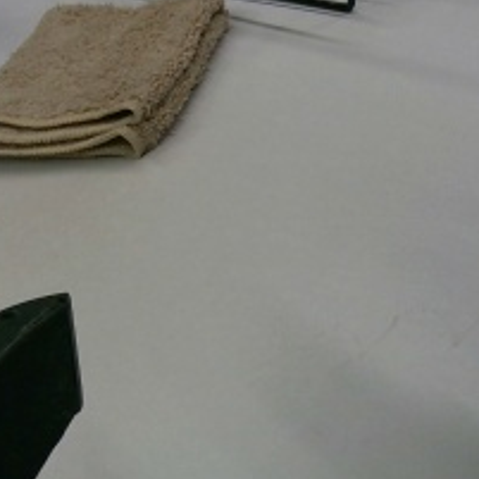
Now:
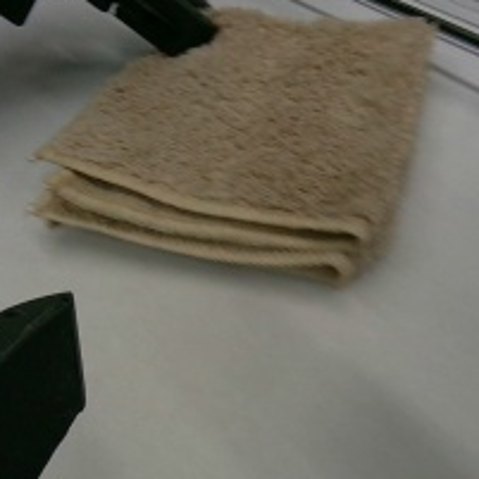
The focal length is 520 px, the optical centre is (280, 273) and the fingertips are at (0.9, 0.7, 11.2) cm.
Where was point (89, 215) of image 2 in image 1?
out of view
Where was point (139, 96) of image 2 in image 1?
[19, 72]
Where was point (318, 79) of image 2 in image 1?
[140, 37]
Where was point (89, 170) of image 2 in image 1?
out of view
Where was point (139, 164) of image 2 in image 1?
[10, 108]
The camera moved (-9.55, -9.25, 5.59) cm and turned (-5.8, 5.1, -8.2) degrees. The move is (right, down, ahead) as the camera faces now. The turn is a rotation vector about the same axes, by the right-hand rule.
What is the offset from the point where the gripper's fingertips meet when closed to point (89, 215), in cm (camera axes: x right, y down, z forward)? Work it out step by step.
In image 1: out of view, so can't triangulate
Depth ≈ 18.2 cm
Right of the camera = (x - centre x) × depth / focal length = (89 - 280) × 18.2 / 520 = -6.7 cm
Down from the camera = (y - centre y) × depth / focal length = (215 - 273) × 18.2 / 520 = -2.0 cm
From the fingertips = (right, down, depth) - fingertips = (-6.7, -2.0, 18.2) - (0.9, 0.7, 11.2) = (-7.6, -2.7, 7.0) cm
If I closed now, would that point be between the fingertips? no
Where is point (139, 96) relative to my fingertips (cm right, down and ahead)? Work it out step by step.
In image 1: (19, 72)
Lens distortion: small
Corrected for the turn = (19, 72) rotated by (5.8, -5.1, 8.2) degrees = (-18, -46)
Parallax in x = -18 - 139 = -157 px
Pixels from centre = -18 - 280 = -298 px
Depth = (focal length × move right - pixels from centre × move ahead) / parallax = (520 × (-9.55) - (-298) × 5.59) / (-157) = (-4966 - (-1665.82)) / (-157) = -3300.18 / (-157) = 21.0 cm
Right of the camera = (x - centre x) × depth / focal length = (139 - 280) × 21.0 / 520 = -5.7 cm
Down from the camera = (y - centre y) × depth / focal length = (96 - 273) × 21.0 / 520 = -7.1 cm
From the fingertips = (right, down, depth) - fingertips = (-5.7, -7.1, 21.0) - (0.9, 0.7, 11.2) = (-6.6, -7.8, 9.8) cm
If I closed now, would that point be between the fingertips? no
